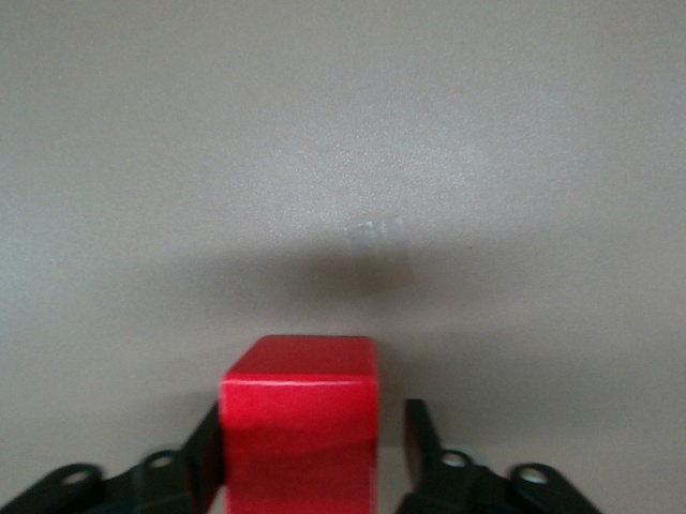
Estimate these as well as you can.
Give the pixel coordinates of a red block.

301,423

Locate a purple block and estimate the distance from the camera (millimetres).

Not in this picture.

